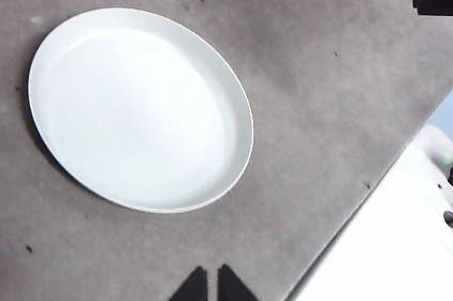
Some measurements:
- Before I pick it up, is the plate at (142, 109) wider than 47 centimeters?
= Nope.
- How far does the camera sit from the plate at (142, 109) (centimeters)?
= 40.7
